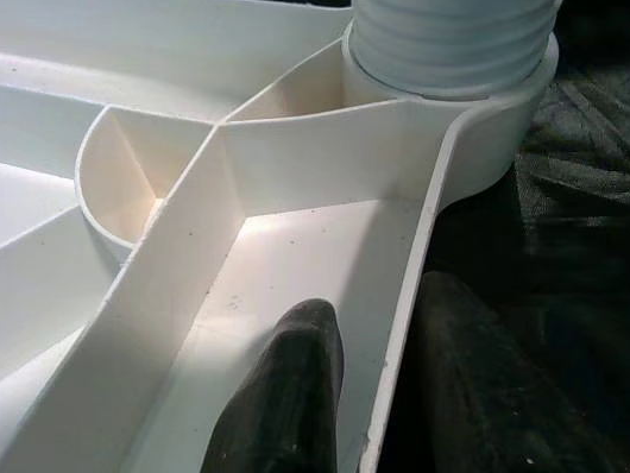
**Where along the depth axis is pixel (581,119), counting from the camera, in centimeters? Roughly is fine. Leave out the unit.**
15

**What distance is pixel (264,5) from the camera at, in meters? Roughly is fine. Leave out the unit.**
0.16

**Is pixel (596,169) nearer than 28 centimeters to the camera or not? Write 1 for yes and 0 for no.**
1

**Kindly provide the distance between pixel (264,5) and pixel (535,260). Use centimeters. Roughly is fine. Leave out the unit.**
11

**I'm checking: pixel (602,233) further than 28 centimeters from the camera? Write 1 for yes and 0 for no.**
0

